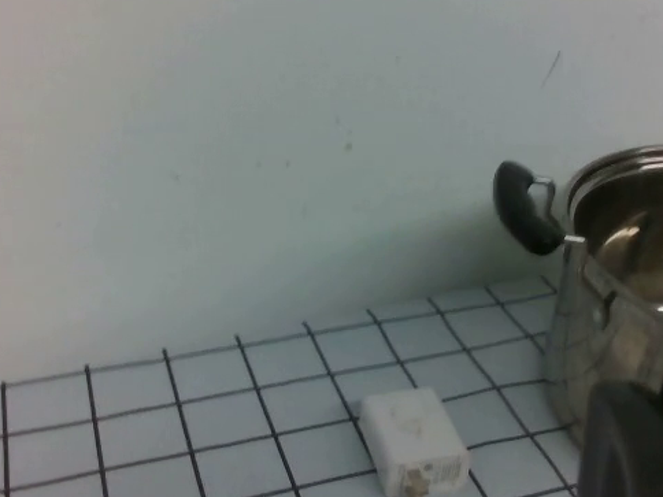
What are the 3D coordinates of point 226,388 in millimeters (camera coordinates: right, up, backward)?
(-61, -81, -483)

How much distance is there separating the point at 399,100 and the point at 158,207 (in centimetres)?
15.4

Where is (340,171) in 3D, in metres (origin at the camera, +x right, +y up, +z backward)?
(0.005, 0.047, -0.499)

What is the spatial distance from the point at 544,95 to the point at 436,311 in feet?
0.519

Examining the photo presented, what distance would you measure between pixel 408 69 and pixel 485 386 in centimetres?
19.5

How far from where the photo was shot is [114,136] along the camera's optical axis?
437 mm

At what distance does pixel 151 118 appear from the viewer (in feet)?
1.441

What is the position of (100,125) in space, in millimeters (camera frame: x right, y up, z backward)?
(-120, 64, -431)

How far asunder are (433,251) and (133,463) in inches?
9.46

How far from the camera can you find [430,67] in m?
0.485

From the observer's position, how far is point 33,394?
468 mm

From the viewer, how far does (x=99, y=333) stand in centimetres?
49.6

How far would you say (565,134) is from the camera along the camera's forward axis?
21.63 inches

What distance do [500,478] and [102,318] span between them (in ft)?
0.802

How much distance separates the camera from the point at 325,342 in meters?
0.523

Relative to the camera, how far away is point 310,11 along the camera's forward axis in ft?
1.443

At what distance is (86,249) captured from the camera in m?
0.466

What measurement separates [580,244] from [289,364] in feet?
0.608
